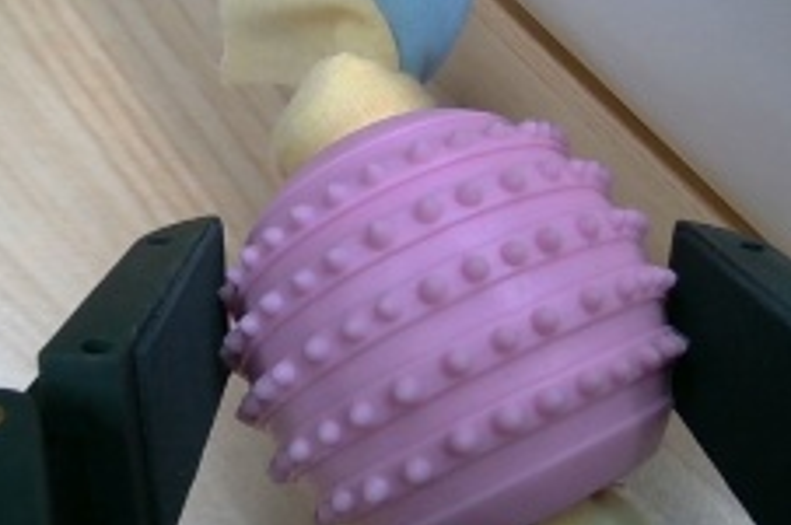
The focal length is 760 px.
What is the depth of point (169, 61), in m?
0.168
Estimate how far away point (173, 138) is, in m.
0.162
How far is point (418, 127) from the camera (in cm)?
8.8
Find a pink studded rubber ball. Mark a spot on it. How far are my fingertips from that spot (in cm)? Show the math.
Where the fingertips would meet: at (444, 292), depth ≈ 11.2 cm
Pink studded rubber ball: at (453, 344), depth ≈ 7.6 cm
Forward = object depth − fingertip depth = 7.6 − 11.2 = -3.6 cm
Right of the fingertips ≈ -0.2 cm
Down from the fingertips ≈ 0.3 cm
Straight-line distance = √(forward² + right² + down²) = √((-3.6)² + (-0.2)² + 0.3²) = 3.6 cm
